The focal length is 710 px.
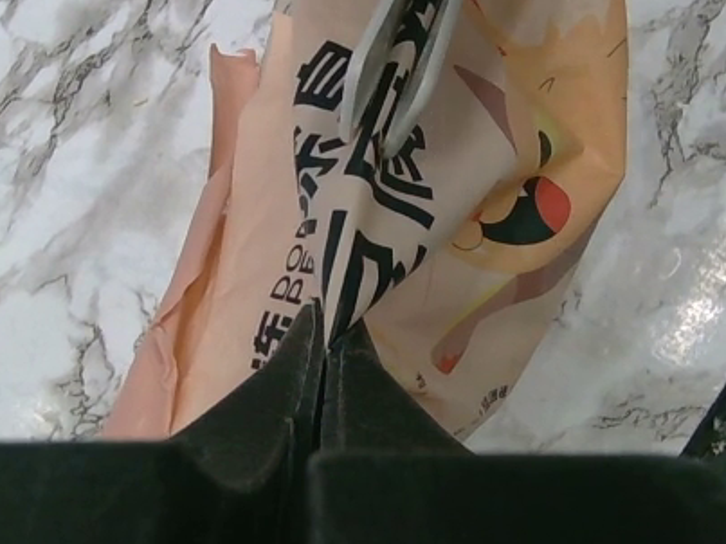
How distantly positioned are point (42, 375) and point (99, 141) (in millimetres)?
107

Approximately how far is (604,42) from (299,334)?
0.436 feet

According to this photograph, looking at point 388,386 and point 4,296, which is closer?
point 388,386

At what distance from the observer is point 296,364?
11.0 centimetres

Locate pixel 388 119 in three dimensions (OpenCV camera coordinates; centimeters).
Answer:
(0.5, -2.9, 13.3)

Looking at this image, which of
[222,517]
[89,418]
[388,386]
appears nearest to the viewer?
[222,517]

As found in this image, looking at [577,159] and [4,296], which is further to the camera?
[4,296]

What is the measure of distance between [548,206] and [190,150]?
17.9 centimetres

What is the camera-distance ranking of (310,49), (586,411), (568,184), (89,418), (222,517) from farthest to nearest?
1. (89,418)
2. (586,411)
3. (568,184)
4. (310,49)
5. (222,517)

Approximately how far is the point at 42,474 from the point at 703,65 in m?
0.32

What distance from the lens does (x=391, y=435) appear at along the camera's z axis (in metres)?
0.08

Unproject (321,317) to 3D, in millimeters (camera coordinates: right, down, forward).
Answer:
(-8, 8, 132)

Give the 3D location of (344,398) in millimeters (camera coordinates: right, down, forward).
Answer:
(-2, 17, 96)

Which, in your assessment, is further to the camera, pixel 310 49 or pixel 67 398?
pixel 67 398

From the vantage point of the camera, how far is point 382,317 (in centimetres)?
17.2

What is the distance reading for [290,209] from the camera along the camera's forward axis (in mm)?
177

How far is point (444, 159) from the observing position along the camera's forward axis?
0.15 metres

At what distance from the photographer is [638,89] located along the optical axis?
0.29 metres

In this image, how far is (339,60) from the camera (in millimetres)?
144

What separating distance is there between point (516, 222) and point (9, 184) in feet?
0.80

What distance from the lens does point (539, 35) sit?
7.66 inches

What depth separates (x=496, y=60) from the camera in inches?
6.97

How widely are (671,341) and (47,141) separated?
28.5cm
